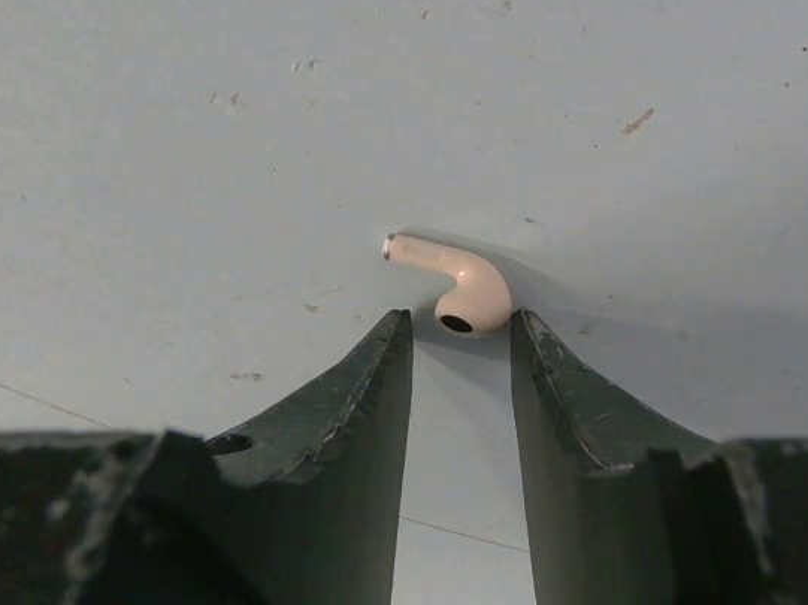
From the tips of the fingers, how far is it to the pale earbud at <459, 289> in m?
About 0.009 m.
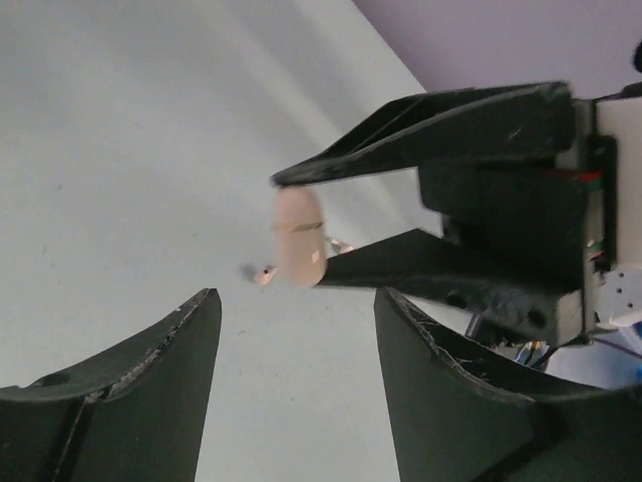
From the tips of the fingers, how far is it to the case at <297, 238> in m?
About 0.040 m.
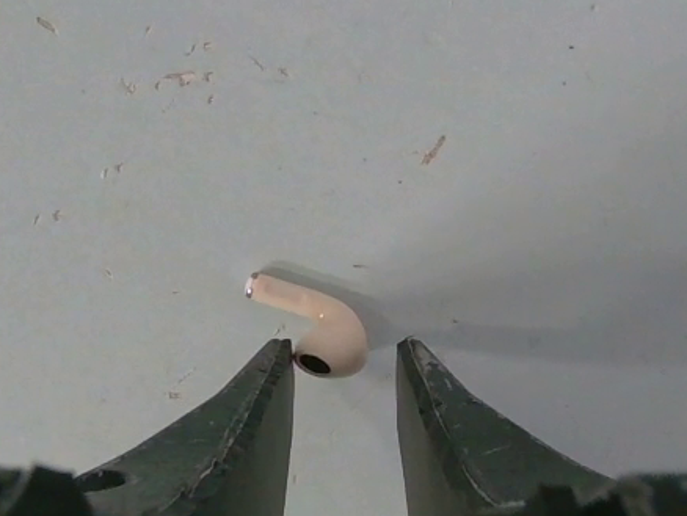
From the tips of the fingers, how far is it to the pale bud at <325, 323> in m?
About 0.010 m.
